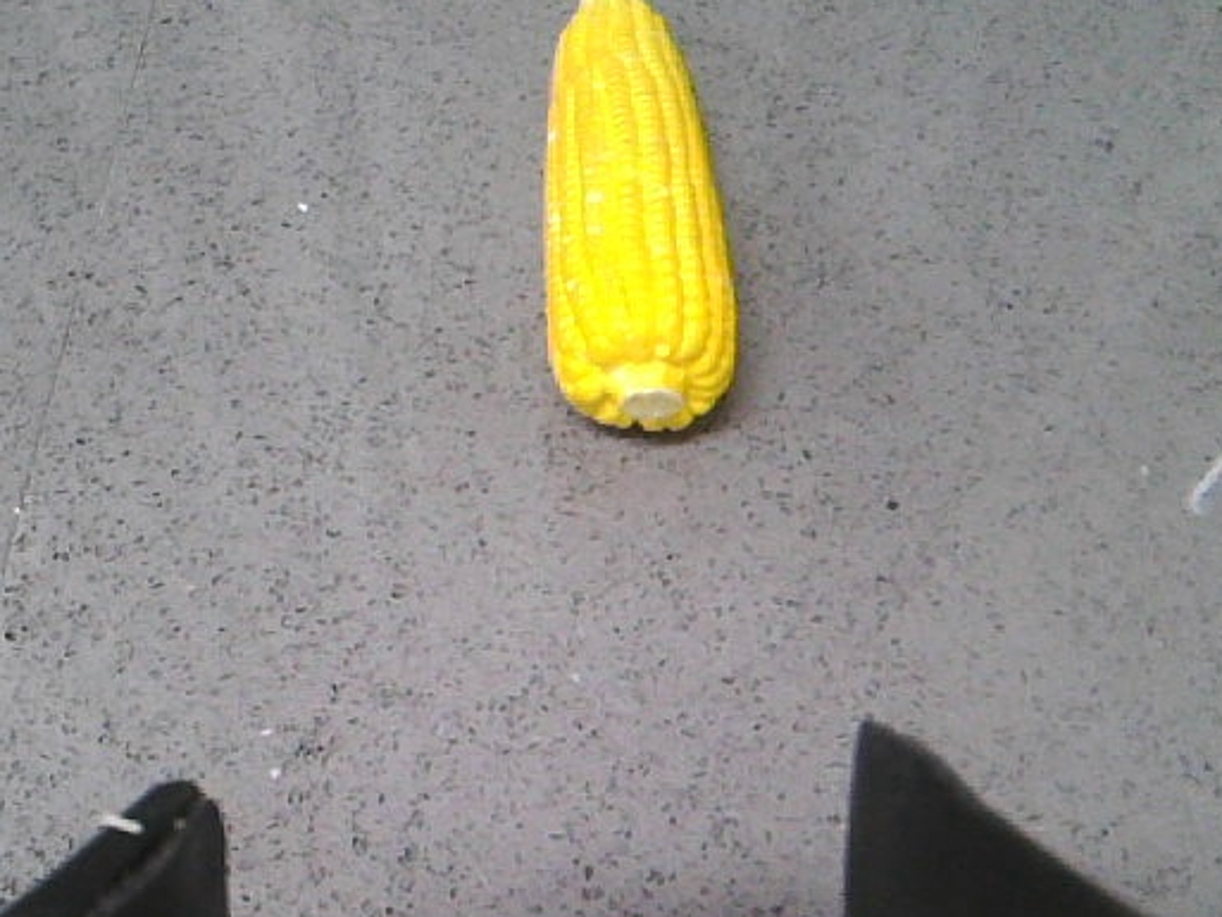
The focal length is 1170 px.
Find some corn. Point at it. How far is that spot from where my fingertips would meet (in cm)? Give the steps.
Where the fingertips would meet: pixel (551, 858), depth ~ 11.7 cm
Corn: pixel (637, 256), depth ~ 31.0 cm
Ahead = object depth - fingertip depth = 31.0 - 11.7 = 19.3 cm
Right of the fingertips ~ 2.8 cm
Down from the fingertips ~ -10.6 cm
Straight-line distance = sqrt(ahead**2 + right**2 + down**2) = sqrt(19.3**2 + 2.8**2 + (-10.6)**2) = 22.2 cm
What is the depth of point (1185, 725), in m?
0.29
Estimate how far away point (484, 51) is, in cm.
42.4
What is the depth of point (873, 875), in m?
0.11
